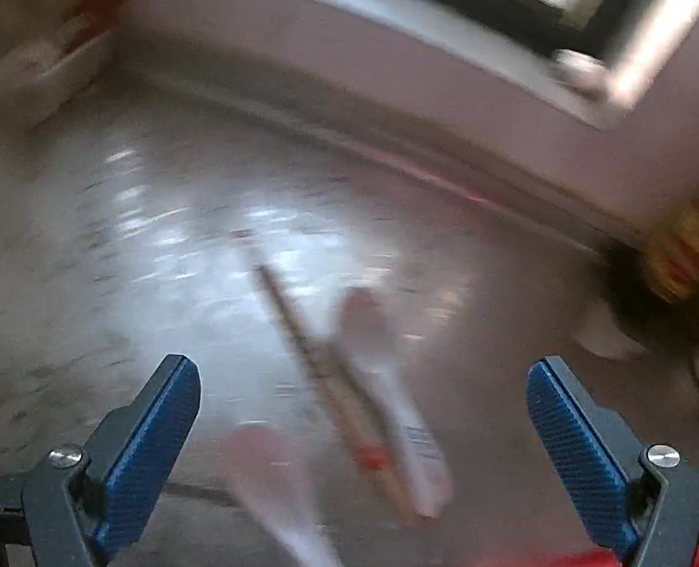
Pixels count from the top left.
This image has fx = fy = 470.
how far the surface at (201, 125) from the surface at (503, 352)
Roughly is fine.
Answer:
Going straight from the surface at (201, 125) to the surface at (503, 352) covers 320 mm.
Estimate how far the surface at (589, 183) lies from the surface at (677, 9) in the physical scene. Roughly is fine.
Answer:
The vector from the surface at (677, 9) to the surface at (589, 183) has a length of 197 mm.
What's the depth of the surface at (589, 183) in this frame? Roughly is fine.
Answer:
In this image, the depth of the surface at (589, 183) is roughly 416 mm.
